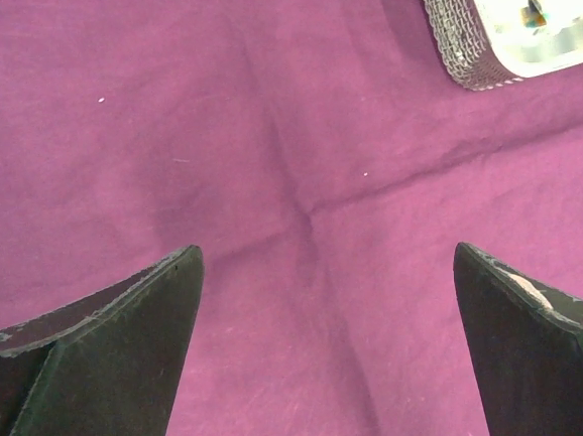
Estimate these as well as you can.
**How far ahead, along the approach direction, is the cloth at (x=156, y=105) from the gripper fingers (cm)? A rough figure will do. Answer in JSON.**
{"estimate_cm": 15}

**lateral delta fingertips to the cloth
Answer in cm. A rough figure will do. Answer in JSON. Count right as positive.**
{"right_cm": -11}

